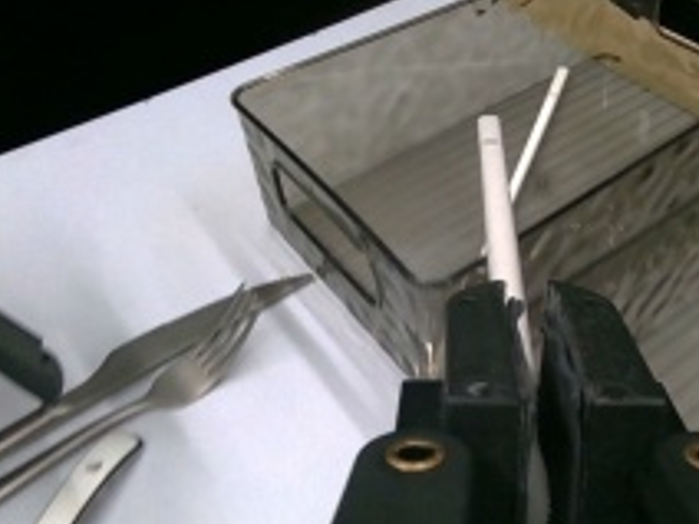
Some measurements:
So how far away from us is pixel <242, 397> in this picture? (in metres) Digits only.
0.317
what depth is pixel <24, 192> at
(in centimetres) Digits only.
43.8
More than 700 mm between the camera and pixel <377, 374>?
nope
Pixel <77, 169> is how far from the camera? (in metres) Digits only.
0.447
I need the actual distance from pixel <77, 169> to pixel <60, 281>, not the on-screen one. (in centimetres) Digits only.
9.2
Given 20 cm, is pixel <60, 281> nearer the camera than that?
nope
